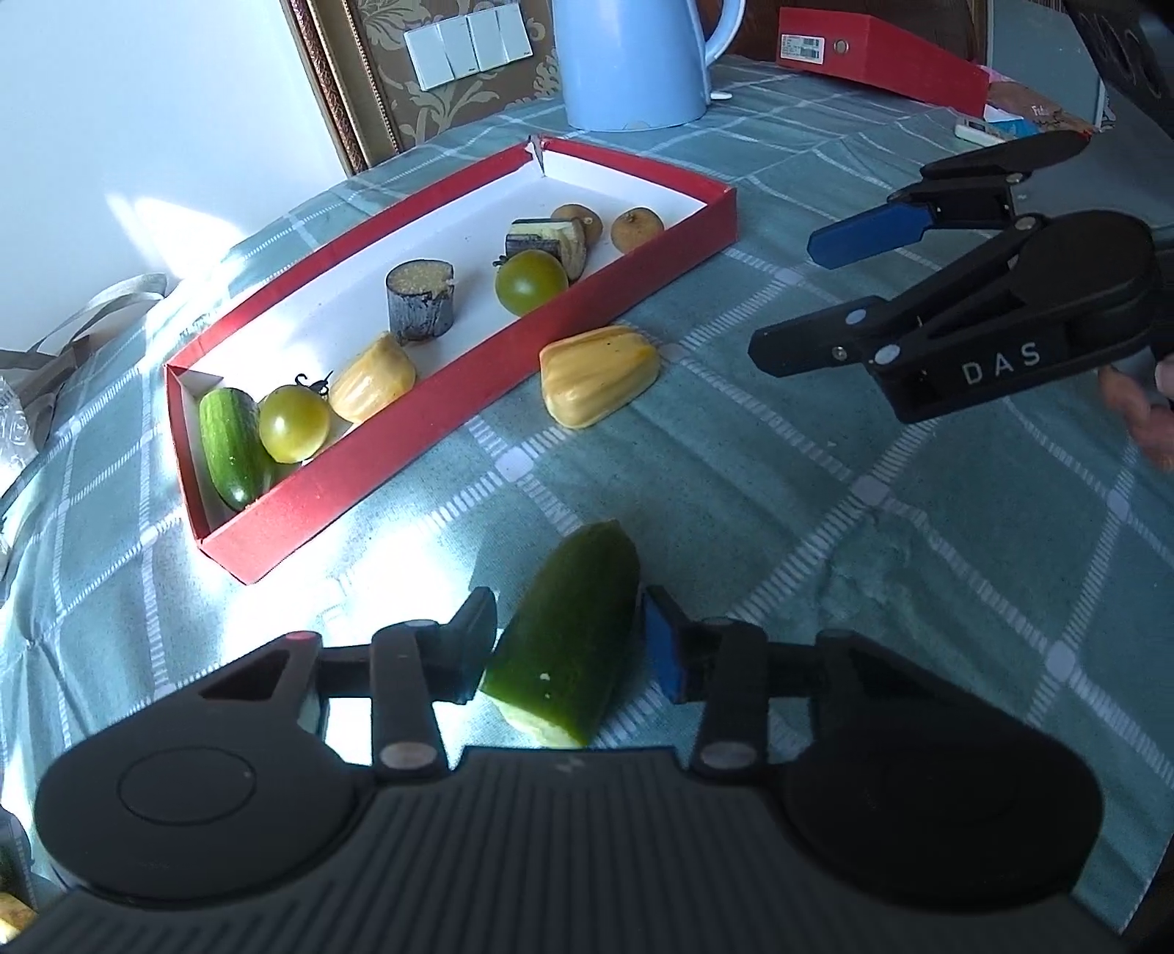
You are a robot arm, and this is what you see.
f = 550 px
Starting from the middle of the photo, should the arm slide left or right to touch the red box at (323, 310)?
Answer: left
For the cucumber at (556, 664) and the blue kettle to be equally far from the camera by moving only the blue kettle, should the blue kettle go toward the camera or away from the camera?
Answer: toward the camera
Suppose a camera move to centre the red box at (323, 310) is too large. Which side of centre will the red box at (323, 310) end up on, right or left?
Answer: right
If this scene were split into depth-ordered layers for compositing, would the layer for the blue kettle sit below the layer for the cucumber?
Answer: yes
